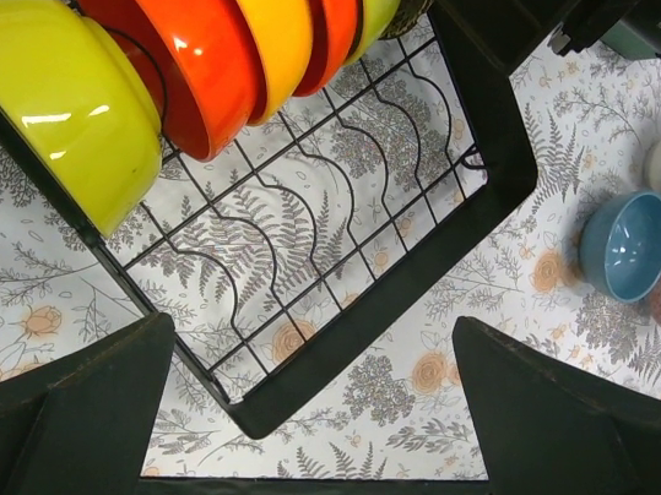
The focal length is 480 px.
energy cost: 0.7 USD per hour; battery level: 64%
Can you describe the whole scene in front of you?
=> A black wire dish rack sits at an angle on a white surface printed with ferns and orange flowers. Shiny lime, orange and yellow bowls stand on edge in its upper left part, while the rest of the rack is empty. A blue bowl is on the right, and dark gripper fingers reach in from the lower corners.
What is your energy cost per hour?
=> 0.7 USD per hour
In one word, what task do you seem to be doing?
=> Racking
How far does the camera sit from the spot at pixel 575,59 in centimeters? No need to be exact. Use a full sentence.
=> Along the camera's viewing axis, the spot at pixel 575,59 is 47 centimetres out.
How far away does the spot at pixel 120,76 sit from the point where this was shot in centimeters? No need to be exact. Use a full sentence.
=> The depth of the spot at pixel 120,76 is 19 centimetres.
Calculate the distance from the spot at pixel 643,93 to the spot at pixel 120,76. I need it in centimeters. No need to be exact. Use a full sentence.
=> As the crow flies, the spot at pixel 643,93 to the spot at pixel 120,76 is 55 centimetres.
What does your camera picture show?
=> It shows colourful bowls standing in a black wire rack on a floral-patterned surface, with dark gripper fingers at the edges and a blue bowl off to the right.
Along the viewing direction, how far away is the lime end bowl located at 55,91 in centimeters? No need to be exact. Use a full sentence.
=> The estimated depth of the lime end bowl located at 55,91 from the camera is 17 centimetres.
